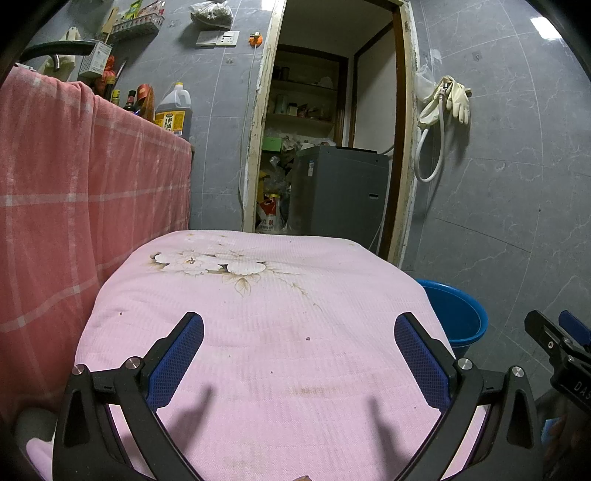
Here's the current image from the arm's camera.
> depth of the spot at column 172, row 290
8.5 inches.
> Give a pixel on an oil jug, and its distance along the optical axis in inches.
column 174, row 111, 23.2 inches
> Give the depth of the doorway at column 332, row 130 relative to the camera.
78.6 inches.
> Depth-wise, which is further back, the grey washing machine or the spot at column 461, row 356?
The grey washing machine.
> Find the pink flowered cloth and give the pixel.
column 259, row 296
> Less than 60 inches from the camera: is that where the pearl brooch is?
I don't see a pearl brooch.
